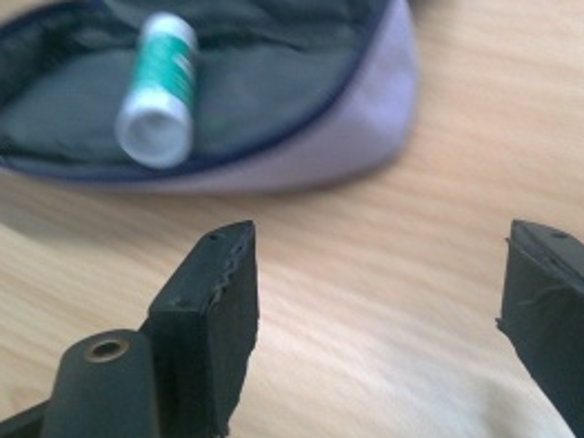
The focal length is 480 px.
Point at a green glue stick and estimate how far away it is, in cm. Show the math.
Pixel: (154, 118)
Edge pixels: (131, 88), (191, 91)
Span in pixels = √((191 − 131)² + (91 − 88)²) = 60 px
True span ≈ 2.3 cm
Distance = focal length × true span ÷ span in pixels = 480 × 2.3 ÷ 60 = 18.4 cm
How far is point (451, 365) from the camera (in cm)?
13.4
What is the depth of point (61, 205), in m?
0.208
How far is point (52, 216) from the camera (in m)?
0.204
